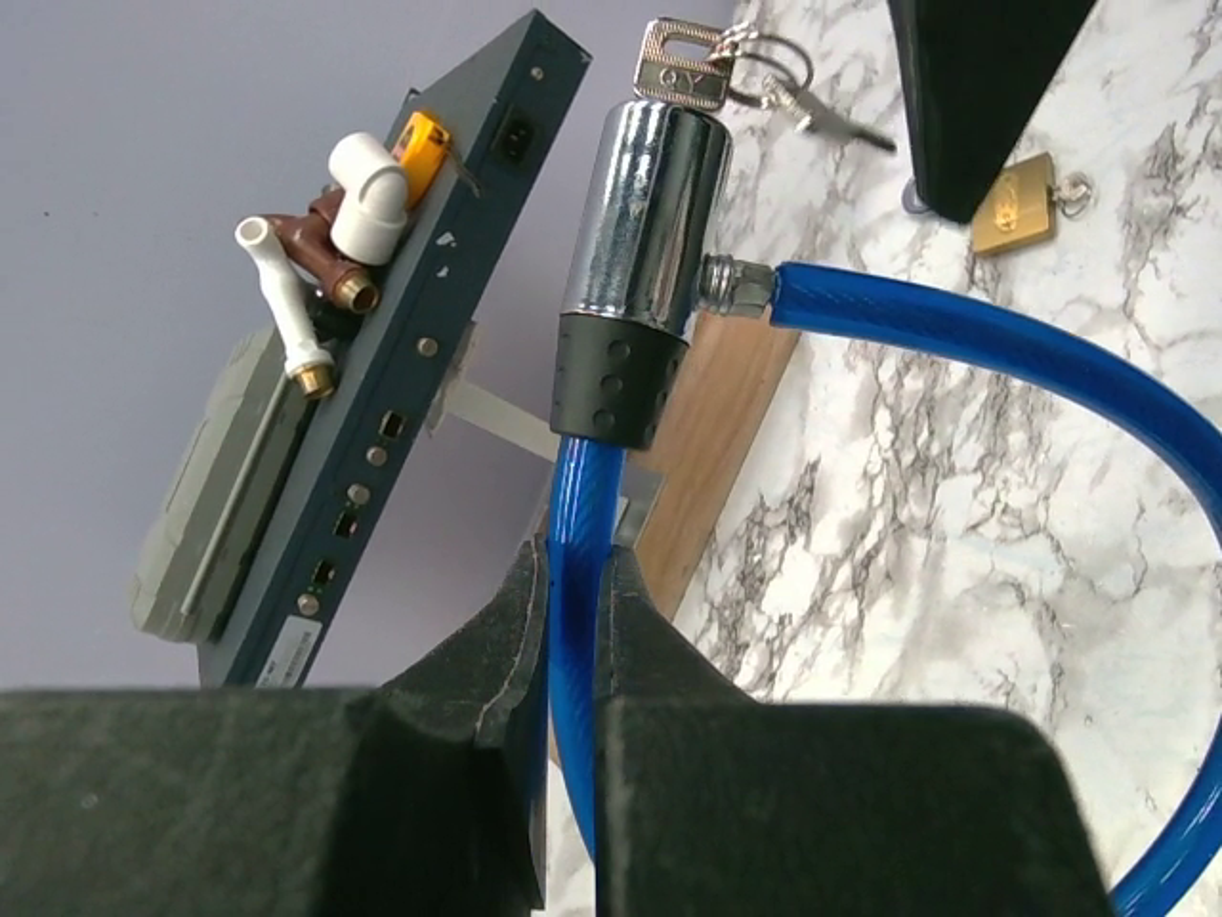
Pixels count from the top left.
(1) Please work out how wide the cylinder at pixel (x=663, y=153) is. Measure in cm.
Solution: The physical width of the cylinder at pixel (x=663, y=153) comes out to 2.2 centimeters.
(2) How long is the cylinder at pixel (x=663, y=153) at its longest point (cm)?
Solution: Lengthwise, the cylinder at pixel (x=663, y=153) comes in at around 3.8 centimeters.
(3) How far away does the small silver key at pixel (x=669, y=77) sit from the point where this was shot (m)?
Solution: The distance from the camera to the small silver key at pixel (x=669, y=77) is 0.129 meters.
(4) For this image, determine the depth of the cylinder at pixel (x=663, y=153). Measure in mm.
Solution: In camera coordinates, the cylinder at pixel (x=663, y=153) has a depth of 127 millimeters.
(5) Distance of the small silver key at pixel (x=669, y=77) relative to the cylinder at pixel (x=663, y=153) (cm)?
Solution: A string stretched from the cylinder at pixel (x=663, y=153) to the small silver key at pixel (x=669, y=77) would measure 1.4 centimeters.
